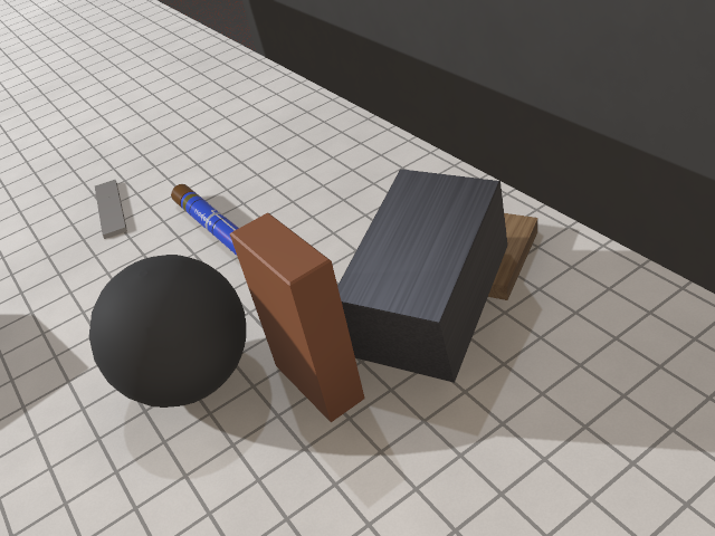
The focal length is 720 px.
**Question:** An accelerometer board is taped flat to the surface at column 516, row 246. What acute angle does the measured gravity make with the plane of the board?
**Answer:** 89°.

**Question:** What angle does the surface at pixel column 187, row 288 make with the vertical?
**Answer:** 54°.

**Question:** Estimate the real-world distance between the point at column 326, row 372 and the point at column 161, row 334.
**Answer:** 6.7 cm.

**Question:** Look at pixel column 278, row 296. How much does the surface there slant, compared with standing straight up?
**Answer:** 0°.

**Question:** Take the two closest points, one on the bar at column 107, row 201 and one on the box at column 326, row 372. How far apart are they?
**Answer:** 16.5 cm.

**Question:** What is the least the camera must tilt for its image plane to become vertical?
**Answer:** 40°.

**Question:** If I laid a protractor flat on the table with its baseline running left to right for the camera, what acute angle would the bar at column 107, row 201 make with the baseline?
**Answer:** 69°.

